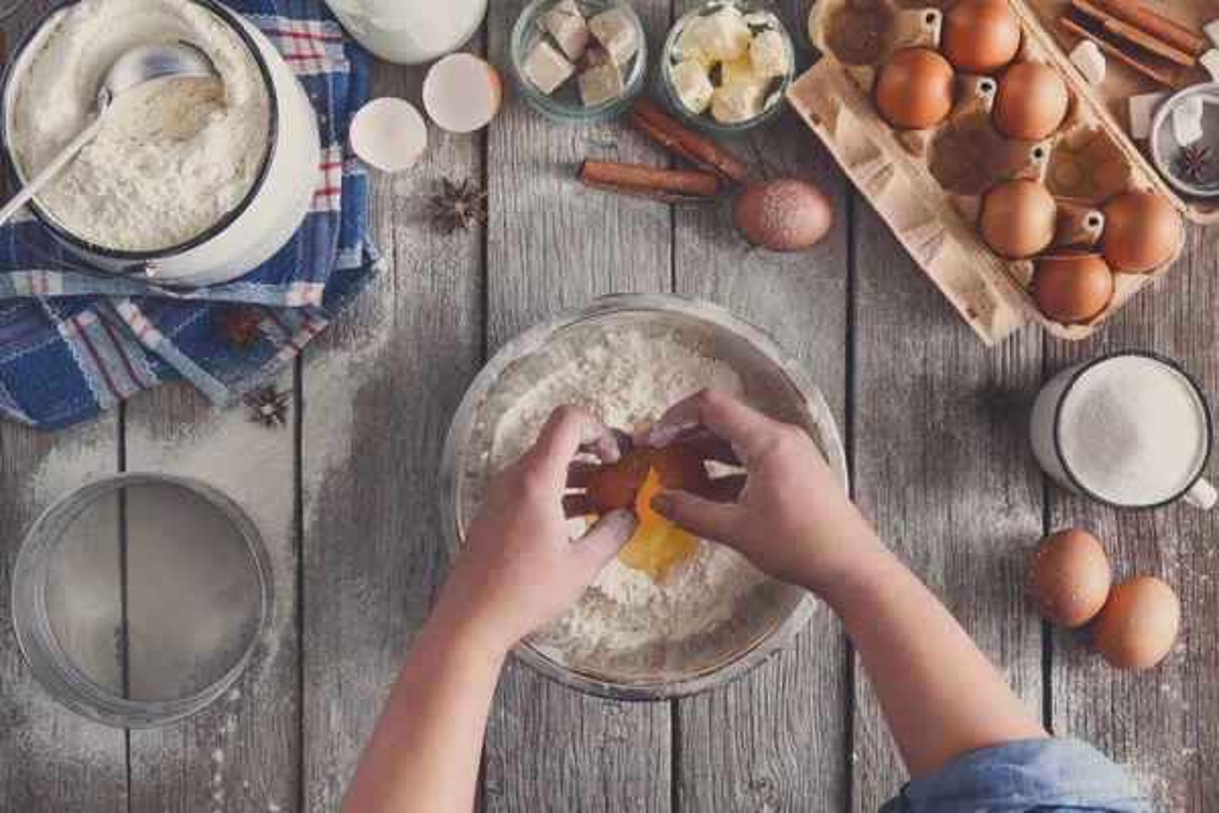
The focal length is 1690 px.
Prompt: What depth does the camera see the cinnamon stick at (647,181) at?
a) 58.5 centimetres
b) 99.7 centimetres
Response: b

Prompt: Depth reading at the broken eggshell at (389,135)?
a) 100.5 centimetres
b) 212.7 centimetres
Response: a

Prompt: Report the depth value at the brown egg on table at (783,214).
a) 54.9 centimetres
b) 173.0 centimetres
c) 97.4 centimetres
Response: c

